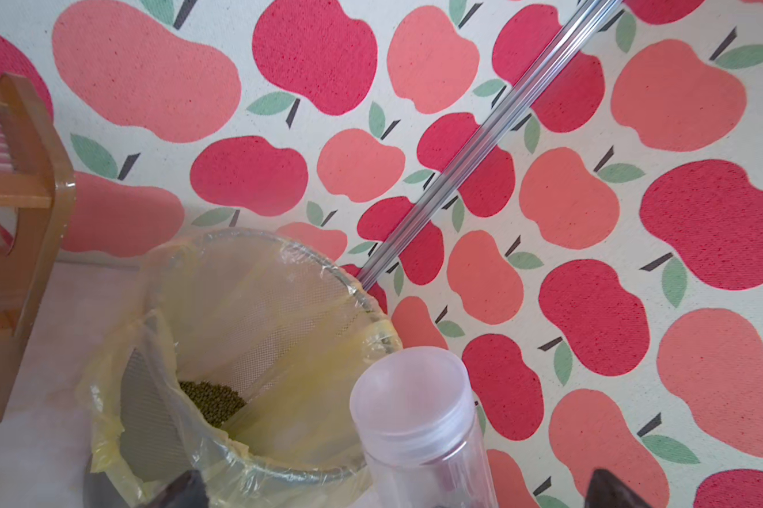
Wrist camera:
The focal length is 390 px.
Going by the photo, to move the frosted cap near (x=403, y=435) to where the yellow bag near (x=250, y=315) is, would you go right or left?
left

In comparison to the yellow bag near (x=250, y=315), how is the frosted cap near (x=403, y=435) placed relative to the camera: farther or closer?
closer

